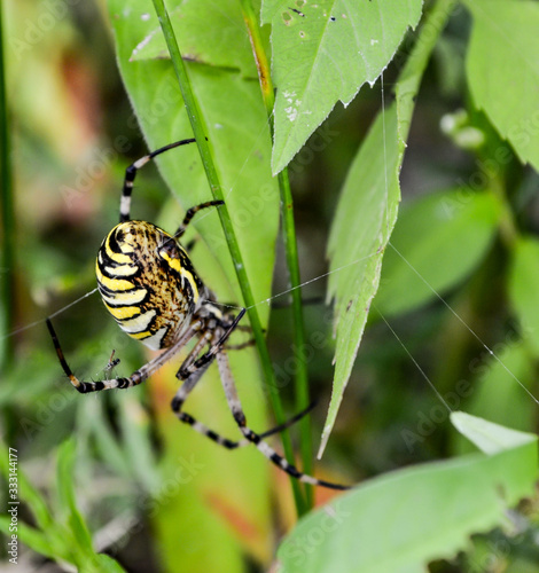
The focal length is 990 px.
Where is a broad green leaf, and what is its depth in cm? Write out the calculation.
Position in the image: (360, 243)
Endpoints: (322, 449), (391, 106)
Size in pixels = √((391 − 322)² + (449 − 106)²) = 350 px
Actual size ≈ 3.3 cm
Distance = focal length × actual size / size in pixels = 990 × 3.3 / 350 = 9.3 cm
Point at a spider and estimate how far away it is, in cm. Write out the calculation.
Position in the image: (170, 318)
Endpoints: (125, 173), (307, 483)
Size in pixels = √((307 − 125)² + (483 − 173)²) = 359 px
Actual size ≈ 3.9 cm
Distance = focal length × actual size / size in pixels = 990 × 3.9 / 359 = 10.8 cm
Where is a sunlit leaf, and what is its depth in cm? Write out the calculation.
Position in the image: (435, 248)
Endpoints: (377, 308), (486, 194)
Size in pixels = √((486 − 377)² + (308 − 194)²) = 158 px
Actual size ≈ 2.0 cm
Distance = focal length × actual size / size in pixels = 990 × 2.0 / 158 = 12.5 cm
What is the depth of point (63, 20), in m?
0.167
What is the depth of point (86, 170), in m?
0.164
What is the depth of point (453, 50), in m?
0.139
